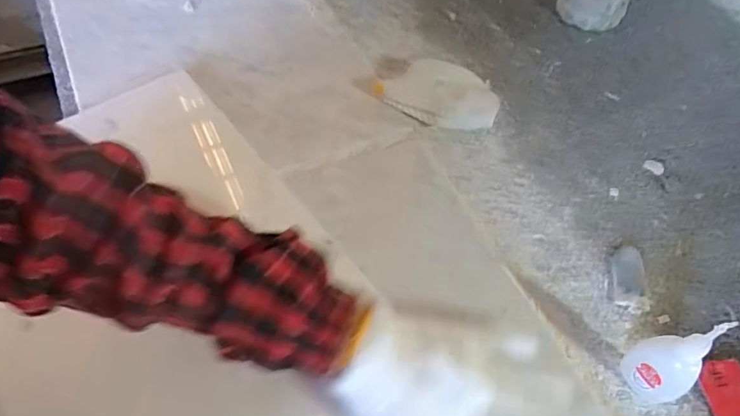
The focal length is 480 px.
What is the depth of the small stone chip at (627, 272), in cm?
43.0
